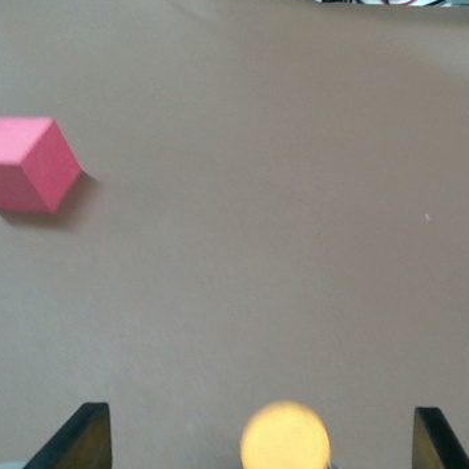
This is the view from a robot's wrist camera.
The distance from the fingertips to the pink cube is 34.4 centimeters.
